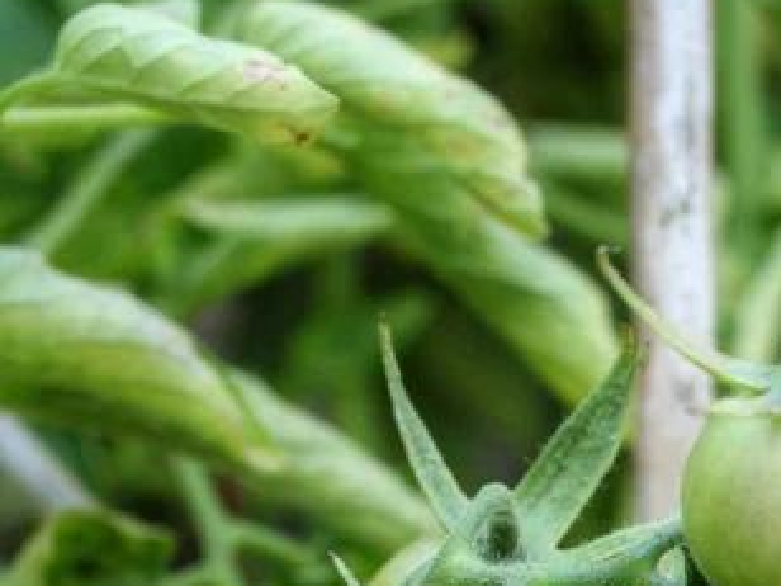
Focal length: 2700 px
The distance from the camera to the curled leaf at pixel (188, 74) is 0.41 meters.
